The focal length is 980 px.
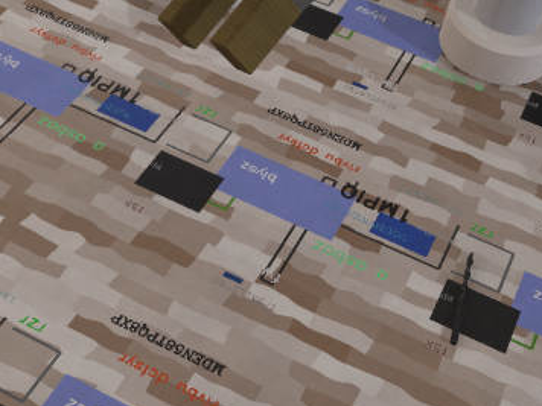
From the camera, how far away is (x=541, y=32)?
689mm

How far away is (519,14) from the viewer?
2.193 feet

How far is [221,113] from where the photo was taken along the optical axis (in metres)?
0.645

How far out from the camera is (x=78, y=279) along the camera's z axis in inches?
21.44

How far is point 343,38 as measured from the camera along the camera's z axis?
0.712 m

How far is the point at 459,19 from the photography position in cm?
68.8
